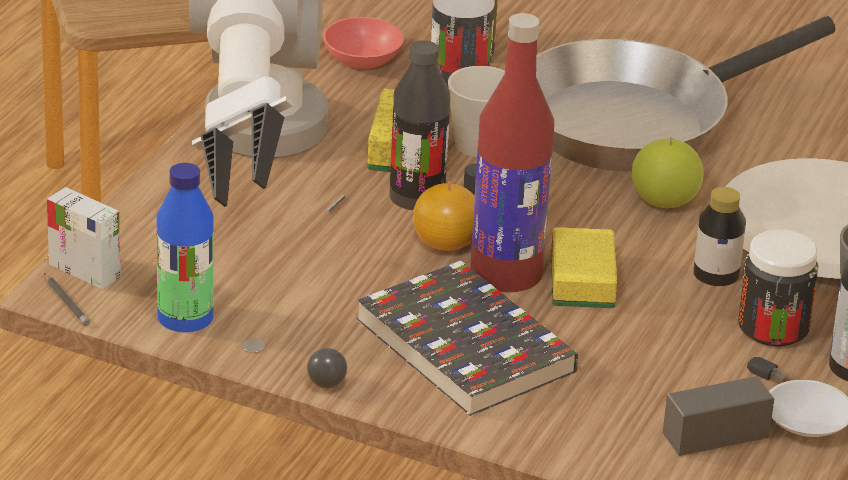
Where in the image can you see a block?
(718, 415)

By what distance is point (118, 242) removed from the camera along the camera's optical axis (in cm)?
294.5

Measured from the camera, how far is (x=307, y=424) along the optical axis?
9.258 ft

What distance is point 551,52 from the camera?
3311mm

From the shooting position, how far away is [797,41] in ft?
10.90

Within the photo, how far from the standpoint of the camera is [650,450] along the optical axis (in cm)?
276.8

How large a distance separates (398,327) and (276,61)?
40.2 centimetres

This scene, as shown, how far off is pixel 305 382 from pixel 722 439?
0.41 m

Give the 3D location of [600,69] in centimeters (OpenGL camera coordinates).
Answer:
(20.5, 19.8, -333.6)

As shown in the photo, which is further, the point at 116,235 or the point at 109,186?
the point at 109,186

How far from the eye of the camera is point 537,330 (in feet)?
9.46

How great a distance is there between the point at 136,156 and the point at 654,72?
1460 mm

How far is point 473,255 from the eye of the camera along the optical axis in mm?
2985

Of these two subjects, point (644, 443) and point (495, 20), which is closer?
point (644, 443)

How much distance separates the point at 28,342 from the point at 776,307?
62.23 inches

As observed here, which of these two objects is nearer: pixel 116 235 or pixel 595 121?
pixel 116 235

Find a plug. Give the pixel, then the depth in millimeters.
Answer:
(767, 370), 2865 millimeters

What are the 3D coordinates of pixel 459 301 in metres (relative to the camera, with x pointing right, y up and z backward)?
(0.036, -0.062, -2.920)

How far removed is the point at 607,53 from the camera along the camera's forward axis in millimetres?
3336
